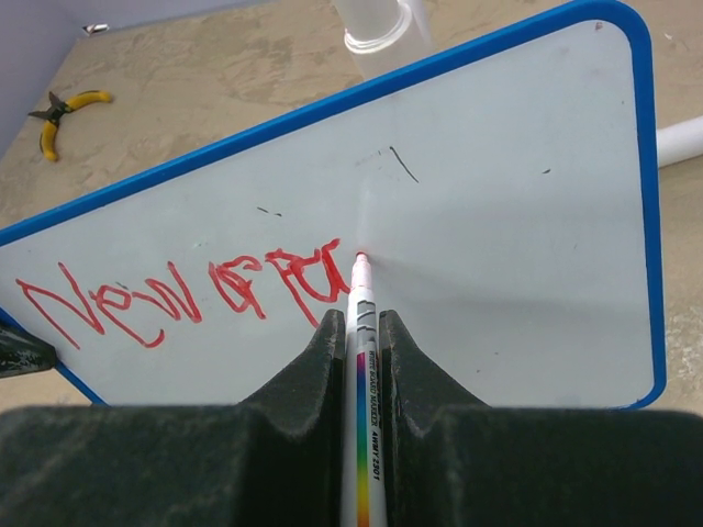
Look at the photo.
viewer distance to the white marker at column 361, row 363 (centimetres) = 12
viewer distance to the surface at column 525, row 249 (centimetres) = 19
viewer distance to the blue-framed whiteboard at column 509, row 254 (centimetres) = 19
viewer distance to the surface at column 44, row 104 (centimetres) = 72
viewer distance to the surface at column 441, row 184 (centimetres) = 18
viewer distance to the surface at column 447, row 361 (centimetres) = 23
